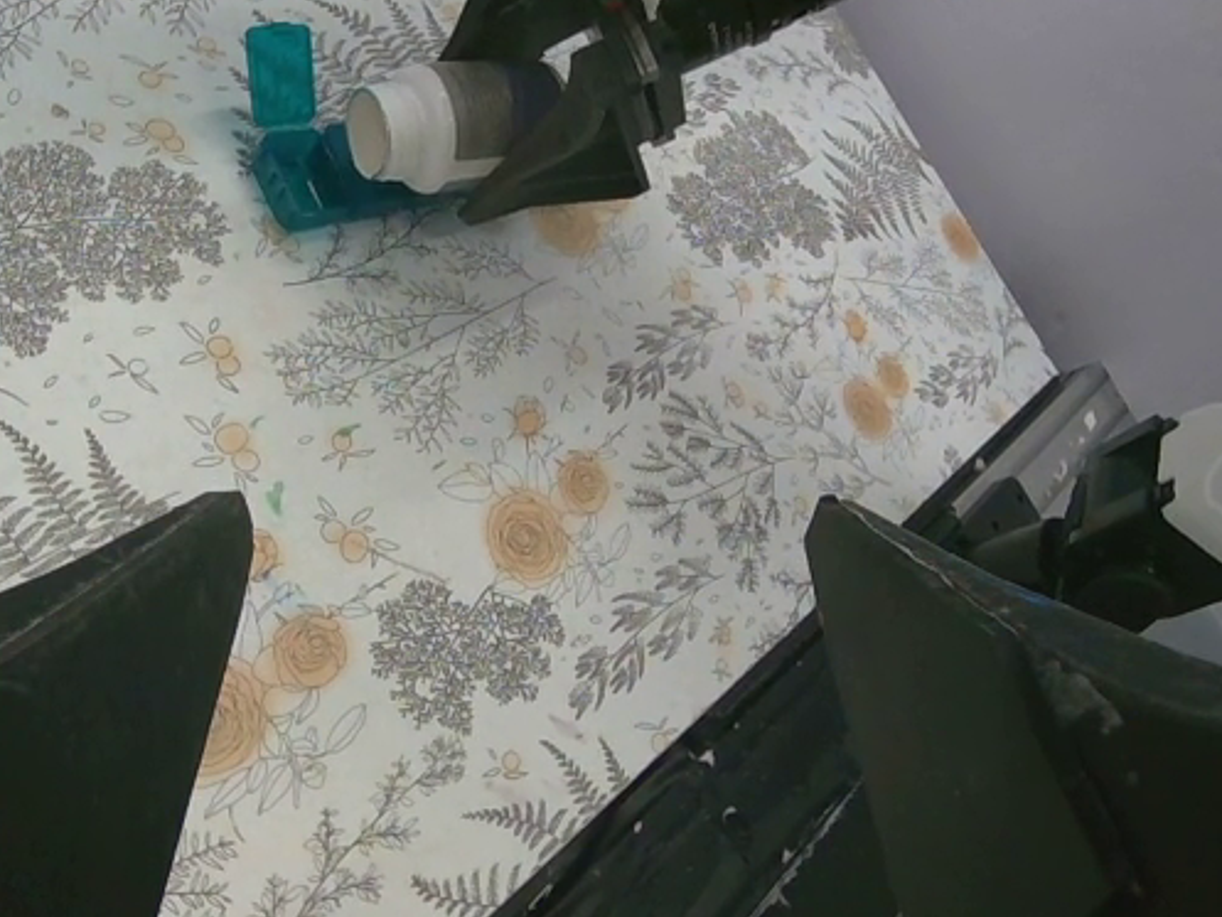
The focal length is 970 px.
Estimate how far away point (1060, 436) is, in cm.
68.0
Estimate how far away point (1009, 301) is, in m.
0.709
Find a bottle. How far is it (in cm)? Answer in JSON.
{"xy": [429, 126], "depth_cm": 36.6}
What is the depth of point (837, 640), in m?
0.138
